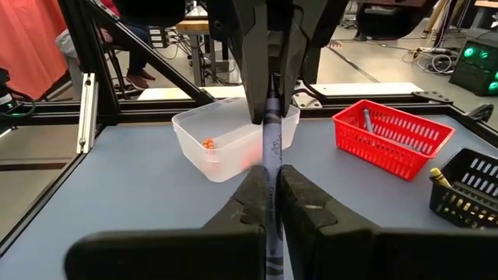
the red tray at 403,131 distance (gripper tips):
41.9 cm.
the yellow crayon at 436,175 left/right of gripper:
Right.
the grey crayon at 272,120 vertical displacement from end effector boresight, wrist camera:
2.5 cm up.
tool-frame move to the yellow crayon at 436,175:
20.7 cm right; 8.7 cm down; 16.4 cm forward.
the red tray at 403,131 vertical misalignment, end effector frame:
8.6 cm down.
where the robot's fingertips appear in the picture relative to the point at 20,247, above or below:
Above.
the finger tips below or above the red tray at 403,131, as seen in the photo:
Below.
